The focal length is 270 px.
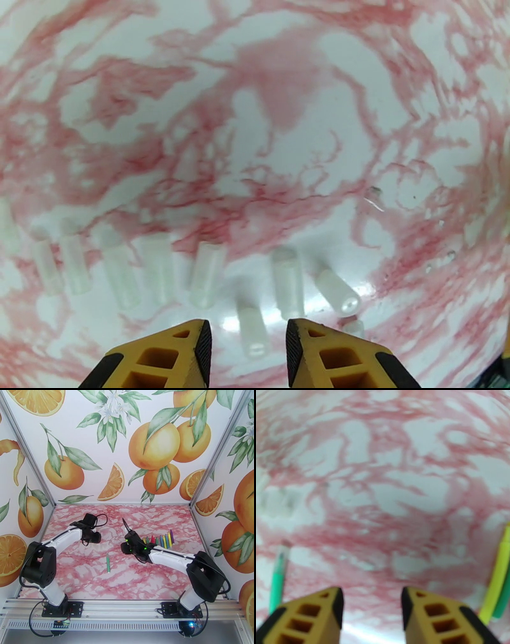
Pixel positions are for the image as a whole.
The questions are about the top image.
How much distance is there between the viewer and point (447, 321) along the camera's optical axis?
182 millimetres

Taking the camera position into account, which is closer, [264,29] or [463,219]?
[264,29]

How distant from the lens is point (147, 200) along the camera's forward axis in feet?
0.467

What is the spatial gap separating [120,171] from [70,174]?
0.035 meters

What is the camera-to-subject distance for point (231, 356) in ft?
0.522

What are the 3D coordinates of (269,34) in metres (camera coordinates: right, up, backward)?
(0.012, 0.096, -0.139)

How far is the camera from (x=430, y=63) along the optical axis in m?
0.152

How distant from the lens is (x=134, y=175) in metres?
0.140

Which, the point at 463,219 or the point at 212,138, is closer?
the point at 212,138

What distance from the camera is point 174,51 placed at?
0.134m

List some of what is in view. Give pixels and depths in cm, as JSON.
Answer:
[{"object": "pen caps", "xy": [207, 274], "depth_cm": 15.0}]

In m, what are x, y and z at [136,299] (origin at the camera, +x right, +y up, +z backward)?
(-0.069, -0.063, -0.147)

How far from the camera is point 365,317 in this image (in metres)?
0.167

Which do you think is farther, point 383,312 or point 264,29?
point 383,312

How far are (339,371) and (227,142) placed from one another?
12.1 centimetres

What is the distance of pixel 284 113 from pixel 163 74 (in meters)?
0.072

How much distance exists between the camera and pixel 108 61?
0.130 meters

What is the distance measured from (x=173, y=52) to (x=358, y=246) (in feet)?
0.533
